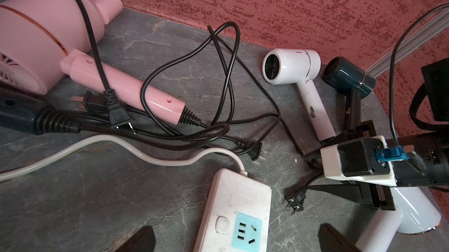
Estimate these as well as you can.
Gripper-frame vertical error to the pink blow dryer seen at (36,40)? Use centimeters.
up by 9.3 centimeters
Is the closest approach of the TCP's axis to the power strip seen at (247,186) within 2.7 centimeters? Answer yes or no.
no
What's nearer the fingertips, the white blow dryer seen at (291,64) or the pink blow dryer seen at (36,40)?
the pink blow dryer
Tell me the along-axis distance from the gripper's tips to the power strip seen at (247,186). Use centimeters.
roughly 10.6 centimeters
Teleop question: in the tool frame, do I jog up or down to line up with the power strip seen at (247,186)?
down
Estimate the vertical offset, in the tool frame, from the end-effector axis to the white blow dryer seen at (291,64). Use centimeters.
up by 5.9 centimeters
